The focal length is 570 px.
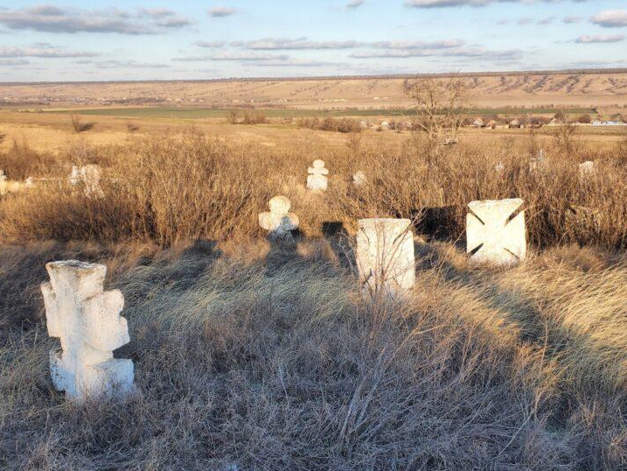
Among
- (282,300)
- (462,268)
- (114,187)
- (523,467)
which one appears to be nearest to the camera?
(523,467)

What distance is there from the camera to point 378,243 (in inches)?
187

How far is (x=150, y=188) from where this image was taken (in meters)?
8.35

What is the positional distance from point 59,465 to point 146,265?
4078mm

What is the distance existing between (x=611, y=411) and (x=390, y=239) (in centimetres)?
214

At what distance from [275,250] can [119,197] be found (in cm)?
247

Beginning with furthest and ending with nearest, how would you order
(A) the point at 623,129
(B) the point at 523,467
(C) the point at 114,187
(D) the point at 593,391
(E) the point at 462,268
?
1. (A) the point at 623,129
2. (C) the point at 114,187
3. (E) the point at 462,268
4. (D) the point at 593,391
5. (B) the point at 523,467

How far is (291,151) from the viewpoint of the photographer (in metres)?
21.2

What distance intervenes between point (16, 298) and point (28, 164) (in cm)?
1792

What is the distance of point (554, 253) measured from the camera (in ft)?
21.0

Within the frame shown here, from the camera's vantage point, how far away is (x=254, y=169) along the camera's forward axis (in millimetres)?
10811

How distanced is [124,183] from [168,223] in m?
1.01

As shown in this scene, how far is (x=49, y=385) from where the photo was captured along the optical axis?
3.54m

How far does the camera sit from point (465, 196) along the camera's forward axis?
8.27 metres

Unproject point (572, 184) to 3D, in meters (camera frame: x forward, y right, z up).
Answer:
(7.88, 3.66, 0.72)

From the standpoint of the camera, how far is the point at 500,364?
11.5 ft

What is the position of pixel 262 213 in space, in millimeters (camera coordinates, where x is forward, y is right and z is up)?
(8842, -767, 344)

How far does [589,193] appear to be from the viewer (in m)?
7.48

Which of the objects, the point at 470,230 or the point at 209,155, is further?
the point at 209,155

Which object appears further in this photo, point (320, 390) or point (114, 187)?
point (114, 187)

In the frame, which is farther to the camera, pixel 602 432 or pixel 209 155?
pixel 209 155

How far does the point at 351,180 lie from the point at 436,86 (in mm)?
3781

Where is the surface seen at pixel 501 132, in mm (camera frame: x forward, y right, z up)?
(28042, 9412, 5146)
